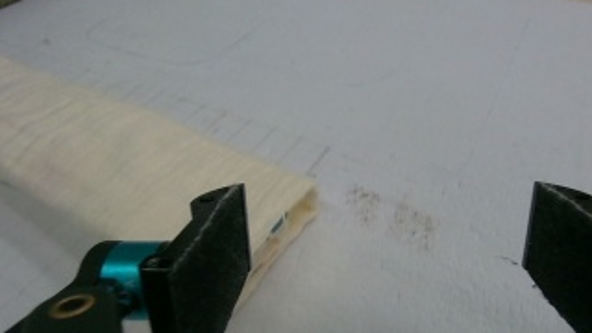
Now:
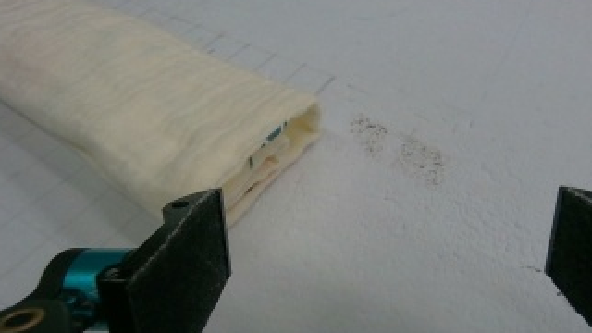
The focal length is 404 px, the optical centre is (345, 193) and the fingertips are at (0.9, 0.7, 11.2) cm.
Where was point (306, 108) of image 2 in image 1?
[304, 194]
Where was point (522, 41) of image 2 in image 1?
[506, 94]
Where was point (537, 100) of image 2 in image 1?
[522, 155]
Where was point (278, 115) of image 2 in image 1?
[279, 207]
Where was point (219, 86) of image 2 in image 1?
[226, 178]
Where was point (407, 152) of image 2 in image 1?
[400, 219]
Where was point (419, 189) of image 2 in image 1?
[411, 256]
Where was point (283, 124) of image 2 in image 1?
[285, 215]
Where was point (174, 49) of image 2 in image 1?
[185, 141]
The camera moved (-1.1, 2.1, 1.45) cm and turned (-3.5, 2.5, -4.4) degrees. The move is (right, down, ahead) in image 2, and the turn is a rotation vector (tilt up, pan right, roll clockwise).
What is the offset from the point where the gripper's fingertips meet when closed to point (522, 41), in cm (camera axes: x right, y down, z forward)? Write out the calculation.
Same point in image 1: (506, 94)
Lens distortion: small
Corrected for the turn = (506, 94) rotated by (3.5, -2.5, 4.4) degrees = (496, 81)
Parallax in y = 81 - 41 = 40 px
Pixels from centre = 81 - 193 = -112 px
Depth = (focal length * move down - pixels from centre * move ahead) / parallax = (404 * 2.1 - (-112) * 1.45) / 40 = (848.4 - (-162.4)) / 40 = 1010.8 / 40 = 25.3 cm
Right of the camera = (x - centre x) * depth / focal length = (522 - 345) * 25.3 / 404 = 11.1 cm
Down from the camera = (y - centre y) * depth / focal length = (41 - 193) * 25.3 / 404 = -9.5 cm
Offset = (right, down, depth) - fingertips = (11.1, -9.5, 25.3) - (0.9, 0.7, 11.2) = (10.2, -10.2, 14.1) cm
Would the fingertips close on that exact spot? no
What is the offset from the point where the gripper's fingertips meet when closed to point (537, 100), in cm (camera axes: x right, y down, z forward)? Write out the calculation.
Same point in image 1: (522, 155)
Lens distortion: small
Corrected for the turn = (522, 155) rotated by (3.5, -2.5, 4.4) degrees = (506, 144)
Parallax in y = 144 - 100 = 44 px
Pixels from centre = 144 - 193 = -49 px
Depth = (focal length * move down - pixels from centre * move ahead) / parallax = (404 * 2.1 - (-49) * 1.45) / 44 = (848.4 - (-71.05)) / 44 = 919.45 / 44 = 20.9 cm
Right of the camera = (x - centre x) * depth / focal length = (537 - 345) * 20.9 / 404 = 9.9 cm
Down from the camera = (y - centre y) * depth / focal length = (100 - 193) * 20.9 / 404 = -4.8 cm
Offset = (right, down, depth) - fingertips = (9.9, -4.8, 20.9) - (0.9, 0.7, 11.2) = (9.0, -5.5, 9.7) cm
Would the fingertips close on that exact spot? no
